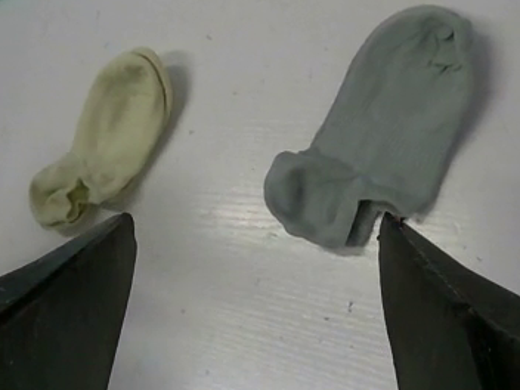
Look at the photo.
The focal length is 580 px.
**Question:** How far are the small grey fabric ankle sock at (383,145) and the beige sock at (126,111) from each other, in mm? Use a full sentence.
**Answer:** A string stretched from the small grey fabric ankle sock at (383,145) to the beige sock at (126,111) would measure 205 mm.

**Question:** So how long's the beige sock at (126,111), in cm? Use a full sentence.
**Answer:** The object referred to as the beige sock at (126,111) is roughly 15 cm long.

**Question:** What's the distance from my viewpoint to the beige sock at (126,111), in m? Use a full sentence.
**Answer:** The distance between the lens and the beige sock at (126,111) is 0.44 m.

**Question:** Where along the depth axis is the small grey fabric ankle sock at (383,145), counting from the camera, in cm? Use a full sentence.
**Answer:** From where the picture was taken, the small grey fabric ankle sock at (383,145) is about 34 cm away.

